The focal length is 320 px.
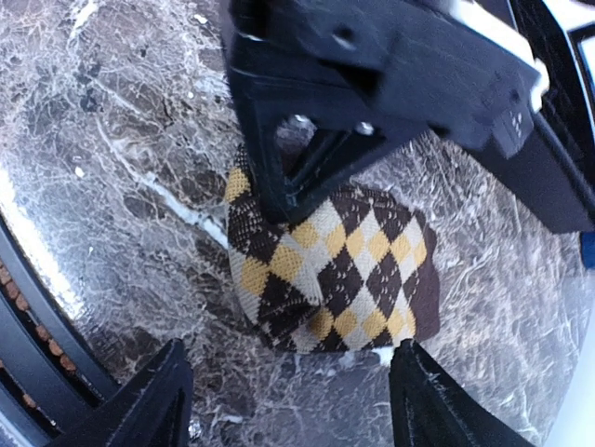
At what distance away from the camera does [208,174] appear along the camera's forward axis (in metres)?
0.14

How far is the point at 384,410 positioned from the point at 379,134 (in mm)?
162

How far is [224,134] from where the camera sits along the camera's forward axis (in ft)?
0.49

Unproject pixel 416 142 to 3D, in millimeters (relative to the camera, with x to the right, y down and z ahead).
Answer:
(89, -55, 205)

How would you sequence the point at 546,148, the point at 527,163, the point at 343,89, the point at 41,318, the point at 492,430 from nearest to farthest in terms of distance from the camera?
the point at 492,430, the point at 343,89, the point at 41,318, the point at 546,148, the point at 527,163

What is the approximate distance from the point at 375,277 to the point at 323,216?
0.04 meters

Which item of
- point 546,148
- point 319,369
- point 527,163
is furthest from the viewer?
point 527,163

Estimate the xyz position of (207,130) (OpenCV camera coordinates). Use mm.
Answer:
(-39, -44, 145)

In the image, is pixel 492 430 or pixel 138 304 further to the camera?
pixel 138 304

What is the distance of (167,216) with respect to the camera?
0.13 meters

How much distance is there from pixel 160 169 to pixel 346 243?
0.09 metres

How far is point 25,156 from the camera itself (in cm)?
10.7

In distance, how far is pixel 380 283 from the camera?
15.4cm

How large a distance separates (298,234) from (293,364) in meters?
0.07

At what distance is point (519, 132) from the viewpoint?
0.366ft

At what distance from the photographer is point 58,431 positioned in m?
0.10

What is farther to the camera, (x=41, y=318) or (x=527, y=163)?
(x=527, y=163)

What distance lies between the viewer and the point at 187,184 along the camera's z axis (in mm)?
138

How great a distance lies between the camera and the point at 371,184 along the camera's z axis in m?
0.18

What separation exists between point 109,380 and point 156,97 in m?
0.13

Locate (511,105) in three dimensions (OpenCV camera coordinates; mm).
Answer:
(52, -27, 59)

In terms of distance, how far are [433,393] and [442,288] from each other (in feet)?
0.50

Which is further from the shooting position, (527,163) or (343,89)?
(527,163)
